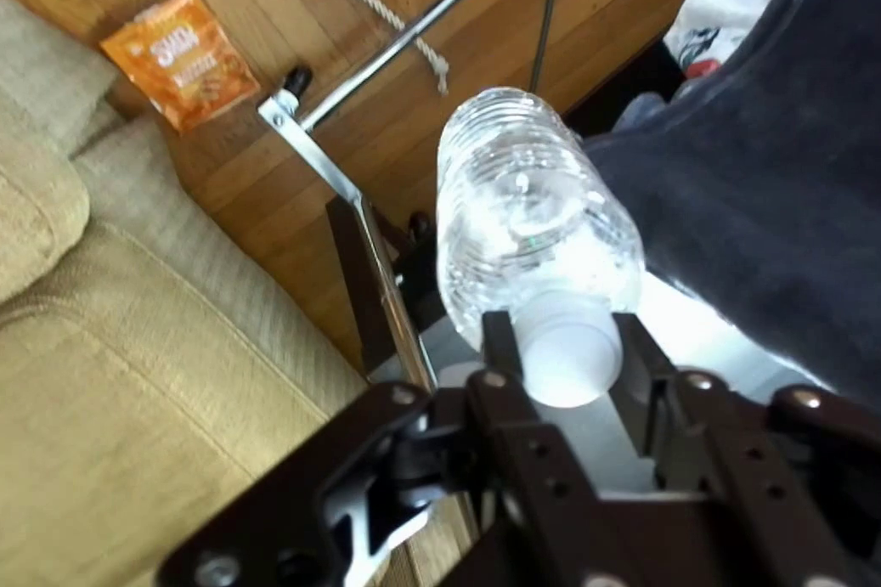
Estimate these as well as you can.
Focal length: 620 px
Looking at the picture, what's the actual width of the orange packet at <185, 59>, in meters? 0.136 meters, roughly.
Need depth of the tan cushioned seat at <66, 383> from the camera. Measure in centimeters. Estimated at 52.2 centimeters.
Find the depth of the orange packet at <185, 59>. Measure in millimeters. It's about 829 millimeters away.
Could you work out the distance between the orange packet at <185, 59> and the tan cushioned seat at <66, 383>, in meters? Around 0.490 meters.
